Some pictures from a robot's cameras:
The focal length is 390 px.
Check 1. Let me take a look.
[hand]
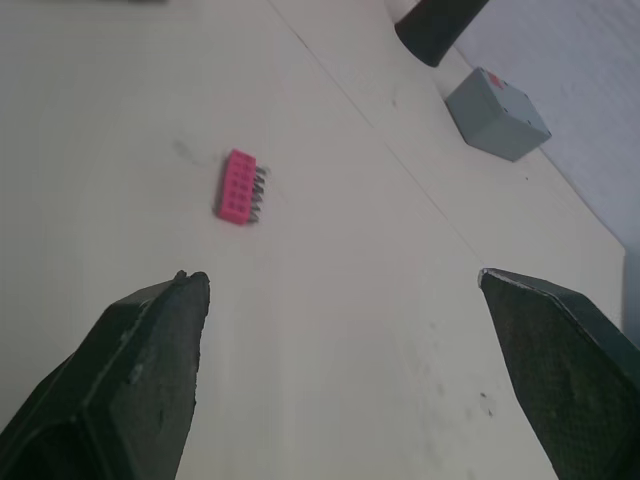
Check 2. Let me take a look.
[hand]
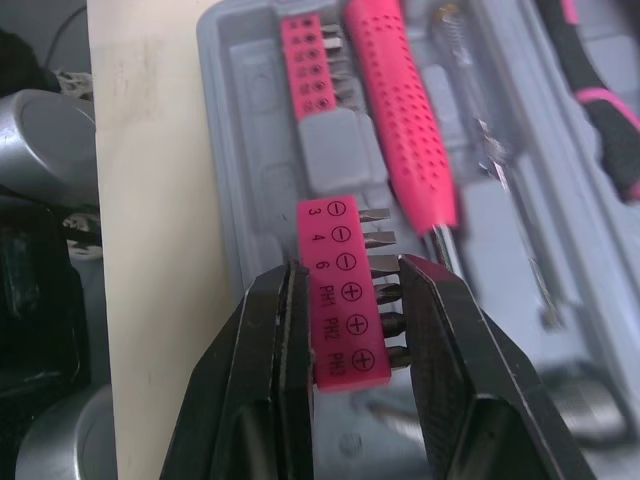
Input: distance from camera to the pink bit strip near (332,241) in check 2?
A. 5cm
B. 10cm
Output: B
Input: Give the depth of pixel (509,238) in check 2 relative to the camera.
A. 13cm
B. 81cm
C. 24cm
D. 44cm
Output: A
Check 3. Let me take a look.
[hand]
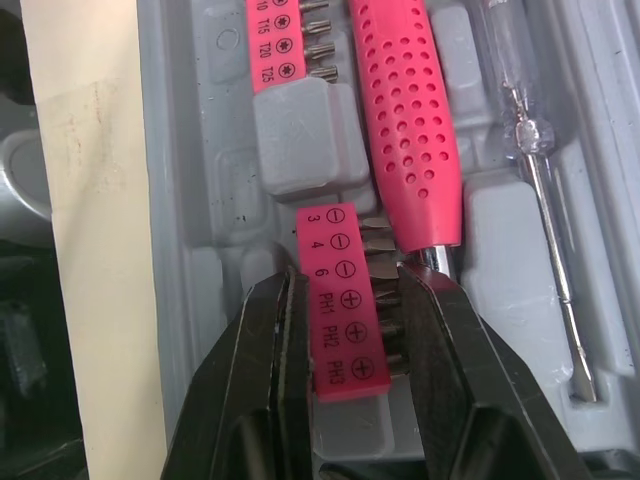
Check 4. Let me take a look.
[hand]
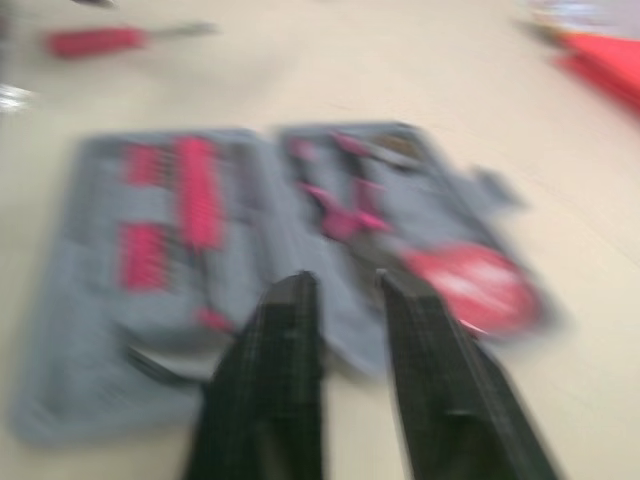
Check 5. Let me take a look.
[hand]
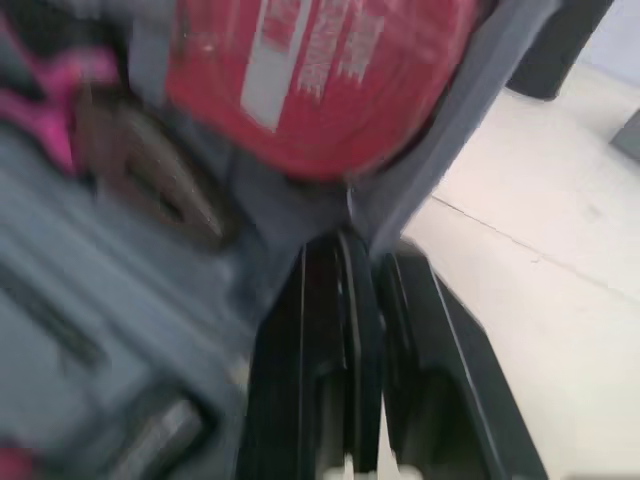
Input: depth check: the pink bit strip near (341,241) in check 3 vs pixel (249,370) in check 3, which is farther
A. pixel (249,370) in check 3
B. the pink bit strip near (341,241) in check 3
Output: B
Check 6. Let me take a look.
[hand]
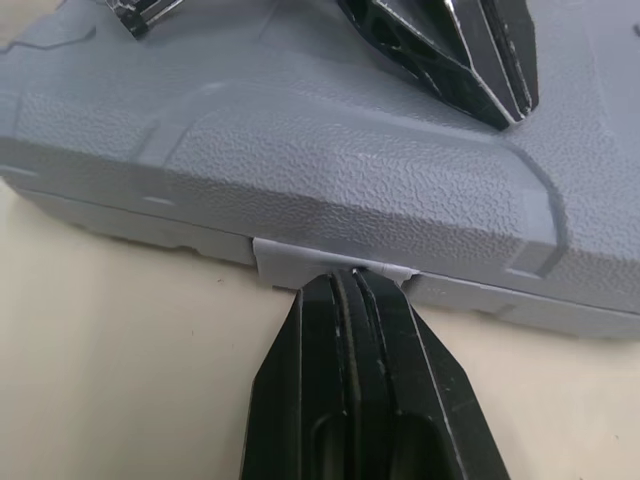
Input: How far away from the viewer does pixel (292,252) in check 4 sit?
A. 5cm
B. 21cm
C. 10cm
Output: B
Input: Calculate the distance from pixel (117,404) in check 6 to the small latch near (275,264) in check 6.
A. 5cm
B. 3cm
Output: A
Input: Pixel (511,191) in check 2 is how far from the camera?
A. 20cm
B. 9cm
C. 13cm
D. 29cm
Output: C
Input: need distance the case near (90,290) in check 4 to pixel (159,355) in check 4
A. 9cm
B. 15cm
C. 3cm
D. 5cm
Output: D
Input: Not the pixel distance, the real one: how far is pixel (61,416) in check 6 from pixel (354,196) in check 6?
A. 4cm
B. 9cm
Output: B
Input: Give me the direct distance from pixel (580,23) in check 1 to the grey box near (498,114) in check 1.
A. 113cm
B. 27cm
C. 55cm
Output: B
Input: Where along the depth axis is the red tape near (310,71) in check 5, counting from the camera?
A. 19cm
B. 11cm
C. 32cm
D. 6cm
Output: D
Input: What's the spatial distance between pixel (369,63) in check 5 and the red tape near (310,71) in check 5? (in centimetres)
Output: 1cm
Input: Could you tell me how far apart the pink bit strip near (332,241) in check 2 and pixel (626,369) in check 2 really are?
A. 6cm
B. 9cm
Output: B
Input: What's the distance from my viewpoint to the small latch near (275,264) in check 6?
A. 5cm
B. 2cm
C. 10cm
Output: C
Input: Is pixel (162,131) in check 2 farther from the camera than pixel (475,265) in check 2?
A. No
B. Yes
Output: B
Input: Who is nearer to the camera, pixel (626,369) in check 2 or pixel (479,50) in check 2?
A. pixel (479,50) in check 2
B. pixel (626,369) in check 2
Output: B
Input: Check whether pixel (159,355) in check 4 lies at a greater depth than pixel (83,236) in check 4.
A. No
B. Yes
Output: A
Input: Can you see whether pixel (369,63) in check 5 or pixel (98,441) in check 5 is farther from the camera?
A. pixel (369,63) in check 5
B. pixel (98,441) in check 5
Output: B
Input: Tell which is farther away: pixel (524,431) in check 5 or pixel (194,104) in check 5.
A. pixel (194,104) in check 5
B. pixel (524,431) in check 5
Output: A
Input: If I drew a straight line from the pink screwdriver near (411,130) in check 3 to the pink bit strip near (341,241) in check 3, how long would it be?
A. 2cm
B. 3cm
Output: B
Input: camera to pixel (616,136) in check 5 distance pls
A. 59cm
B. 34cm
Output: B
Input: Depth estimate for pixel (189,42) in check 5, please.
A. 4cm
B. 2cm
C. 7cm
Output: C
